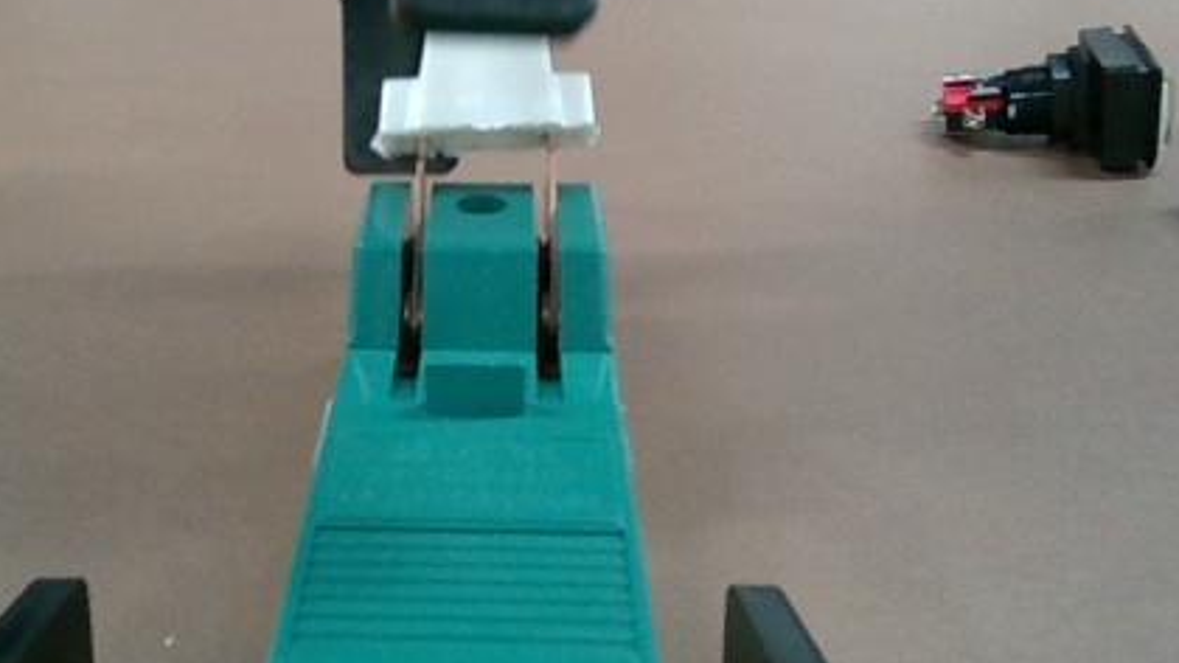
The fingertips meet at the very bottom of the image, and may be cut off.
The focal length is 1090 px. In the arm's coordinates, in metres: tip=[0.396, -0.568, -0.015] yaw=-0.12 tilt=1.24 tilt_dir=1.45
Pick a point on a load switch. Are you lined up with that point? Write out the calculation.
Load switch: pixel (461, 591)
Where the gripper would land if it went straight down: (412, 648)
Gap right in the image ~ 0.008 m
Gap up in the image ~ -0.024 m (measured in the arm's xy plane; from this camera angle, the point appears above the landing spot)
Image right, in the arm's axes = (cos(yaw), sin(yaw)) = (cos(-0.12), sin(-0.12)) = (0.993, -0.120)
Image up, in the arm's axes = (-sin(yaw), cos(yaw)) = (0.120, 0.993)
Move = gap right * image right + gap up * image up = 0.008 * (0.993, -0.120) + (-0.024) * (0.120, 0.993) = (0.005, -0.025) m
Target = tip + move = (0.396, -0.568) + (0.005, -0.025) = (0.401, -0.593) m
Length of the move = sqrt(0.005**2 + (-0.025)**2) = 0.025 m
Lined up (within 0.02 m)? 0.025 >= 0.02, so no
